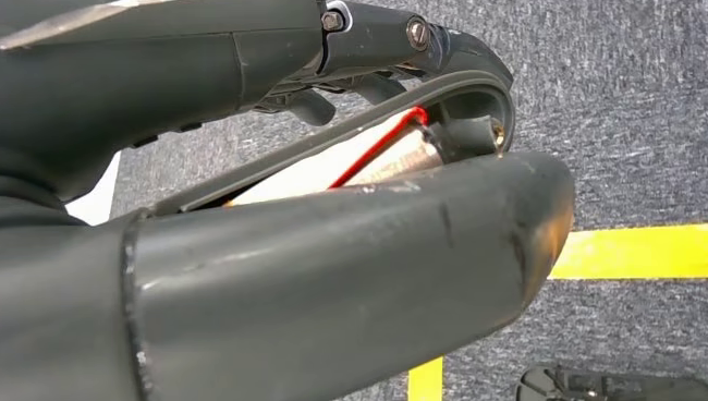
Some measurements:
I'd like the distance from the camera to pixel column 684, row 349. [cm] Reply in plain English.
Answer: Measured from the camera, pixel column 684, row 349 is 45.2 centimetres away.
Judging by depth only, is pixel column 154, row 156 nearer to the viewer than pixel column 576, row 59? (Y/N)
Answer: N
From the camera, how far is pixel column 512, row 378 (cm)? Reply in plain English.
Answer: The estimated depth of pixel column 512, row 378 from the camera is 55.3 centimetres.
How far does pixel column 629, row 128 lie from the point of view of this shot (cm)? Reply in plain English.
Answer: The scene depth at pixel column 629, row 128 is 52.3 centimetres.
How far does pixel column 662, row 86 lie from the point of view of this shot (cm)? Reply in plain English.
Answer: The picture puts pixel column 662, row 86 at a depth of 50.7 centimetres.
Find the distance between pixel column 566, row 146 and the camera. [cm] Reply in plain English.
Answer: Measured from the camera, pixel column 566, row 146 is 56.6 centimetres away.
